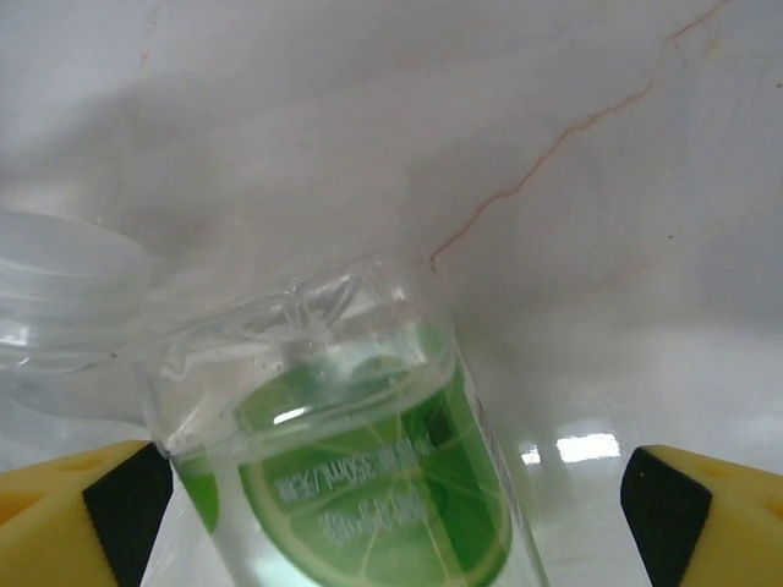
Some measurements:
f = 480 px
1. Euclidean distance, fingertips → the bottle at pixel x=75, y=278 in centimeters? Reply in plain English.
About 11.0 cm from the bottle at pixel x=75, y=278.
